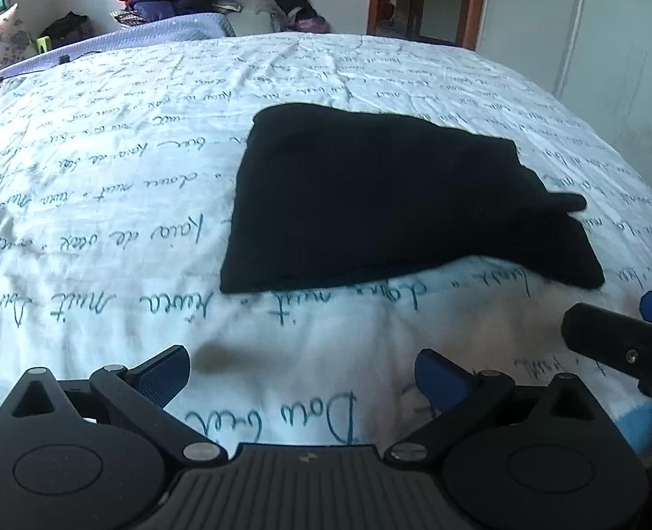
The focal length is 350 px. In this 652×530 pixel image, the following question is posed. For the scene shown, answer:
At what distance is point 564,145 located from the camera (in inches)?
14.63

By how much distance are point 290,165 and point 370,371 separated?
0.498 feet

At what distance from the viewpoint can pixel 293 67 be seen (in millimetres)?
486

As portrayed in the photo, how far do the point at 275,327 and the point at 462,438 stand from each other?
118 mm

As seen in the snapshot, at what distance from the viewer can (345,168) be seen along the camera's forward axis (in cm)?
23.8

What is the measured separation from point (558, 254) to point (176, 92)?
0.471 metres

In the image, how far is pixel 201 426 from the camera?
5.25 inches

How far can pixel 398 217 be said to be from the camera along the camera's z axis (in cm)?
20.3

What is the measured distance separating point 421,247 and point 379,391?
0.279 ft

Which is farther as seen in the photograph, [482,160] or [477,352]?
[482,160]

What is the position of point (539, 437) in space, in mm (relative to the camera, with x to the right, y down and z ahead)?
(46, 36, 57)

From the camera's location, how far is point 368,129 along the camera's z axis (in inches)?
11.03

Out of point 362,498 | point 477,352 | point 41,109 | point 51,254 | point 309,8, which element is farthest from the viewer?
point 309,8

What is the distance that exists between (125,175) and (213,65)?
35.2 cm

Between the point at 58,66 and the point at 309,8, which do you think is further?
the point at 309,8

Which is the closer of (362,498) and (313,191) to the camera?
(362,498)

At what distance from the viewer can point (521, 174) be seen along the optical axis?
0.259 metres

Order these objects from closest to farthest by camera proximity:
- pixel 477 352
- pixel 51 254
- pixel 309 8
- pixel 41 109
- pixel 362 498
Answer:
pixel 362 498
pixel 477 352
pixel 51 254
pixel 41 109
pixel 309 8

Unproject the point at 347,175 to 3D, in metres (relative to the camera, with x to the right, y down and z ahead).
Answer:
(0.015, -0.061, 0.234)

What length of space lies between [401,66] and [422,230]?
0.477m

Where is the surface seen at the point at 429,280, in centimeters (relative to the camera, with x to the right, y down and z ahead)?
(6.0, 0.9, 19.8)

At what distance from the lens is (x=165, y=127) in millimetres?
328

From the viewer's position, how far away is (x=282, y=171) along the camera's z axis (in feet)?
0.770
